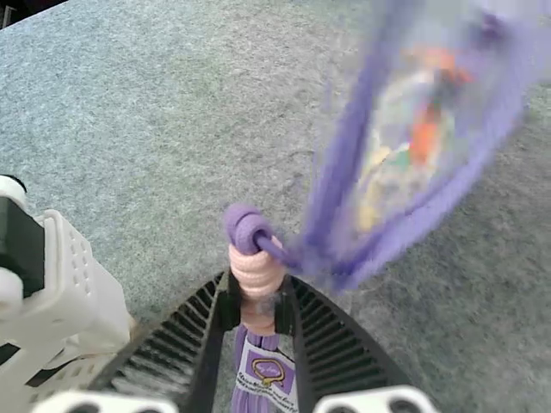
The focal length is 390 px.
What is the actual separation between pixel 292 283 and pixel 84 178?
0.907 feet

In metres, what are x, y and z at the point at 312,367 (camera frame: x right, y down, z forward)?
(0.006, 0.036, 0.086)

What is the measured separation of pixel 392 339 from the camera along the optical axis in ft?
0.765

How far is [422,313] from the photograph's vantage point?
0.241 metres

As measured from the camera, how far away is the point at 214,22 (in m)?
0.469

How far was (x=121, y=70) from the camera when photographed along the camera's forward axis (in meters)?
0.427

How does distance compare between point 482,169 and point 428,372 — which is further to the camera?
point 482,169

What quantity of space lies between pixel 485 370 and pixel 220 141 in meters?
0.261

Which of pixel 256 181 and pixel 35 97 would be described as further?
pixel 35 97

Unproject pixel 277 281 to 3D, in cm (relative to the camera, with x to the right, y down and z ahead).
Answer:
(-0.2, 2.4, 12.7)

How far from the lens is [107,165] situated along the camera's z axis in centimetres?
34.3

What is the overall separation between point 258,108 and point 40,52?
0.303m

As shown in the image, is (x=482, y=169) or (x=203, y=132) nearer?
(x=482, y=169)

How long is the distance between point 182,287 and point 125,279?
0.044 meters

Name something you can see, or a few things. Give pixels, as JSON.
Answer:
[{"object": "purple tassel", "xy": [259, 379]}, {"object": "stationery", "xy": [422, 129]}]

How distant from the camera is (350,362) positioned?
87 mm

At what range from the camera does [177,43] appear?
44.8 centimetres

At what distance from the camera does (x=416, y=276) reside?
0.255m
